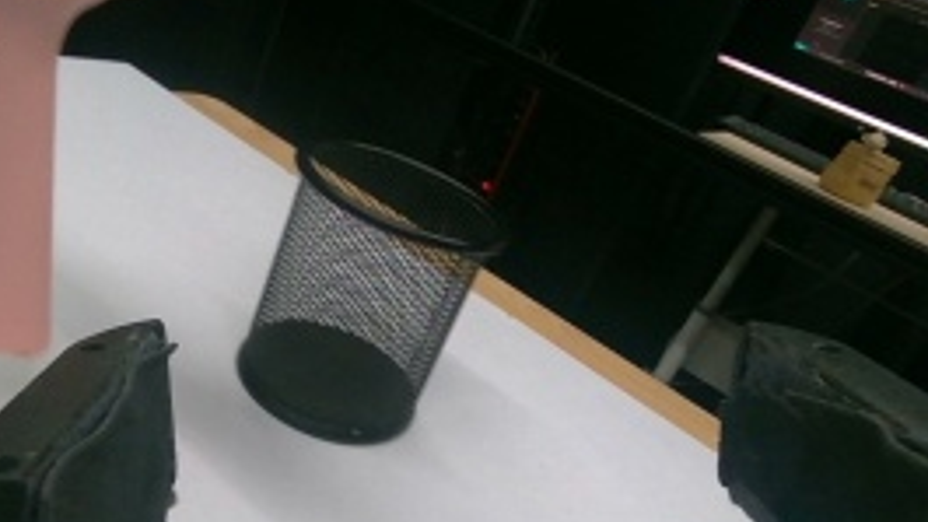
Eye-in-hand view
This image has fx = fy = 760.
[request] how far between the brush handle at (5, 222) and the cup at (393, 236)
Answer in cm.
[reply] 12.2 cm.
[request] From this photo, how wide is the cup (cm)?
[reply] 7.3 cm.
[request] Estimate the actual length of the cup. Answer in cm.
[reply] 12.5 cm.
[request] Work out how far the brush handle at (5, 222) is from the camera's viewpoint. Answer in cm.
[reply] 21.0 cm.
